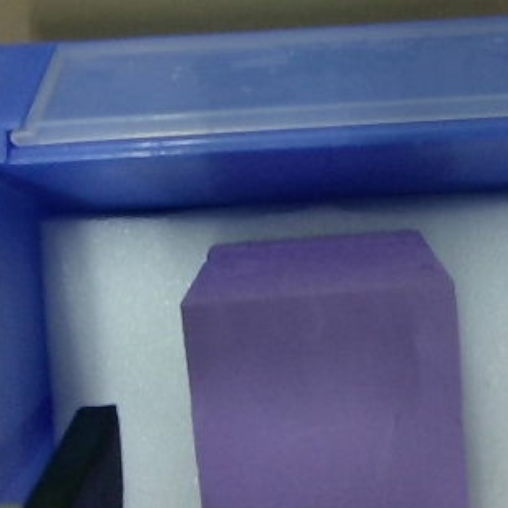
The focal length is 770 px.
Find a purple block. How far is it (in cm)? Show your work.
Position in the image: (327, 395)
Edge pixels: (191, 399), (461, 385)
Size in the image = sqrt((461 - 191)^2 + (399 - 385)^2) = 270 px
True size ≈ 6.0 cm
Depth = focal length * true size / size in the image = 770 * 6.0 / 270 = 17.1 cm
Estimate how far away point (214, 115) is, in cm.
19.1
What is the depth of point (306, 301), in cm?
17.0
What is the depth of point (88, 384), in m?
0.23
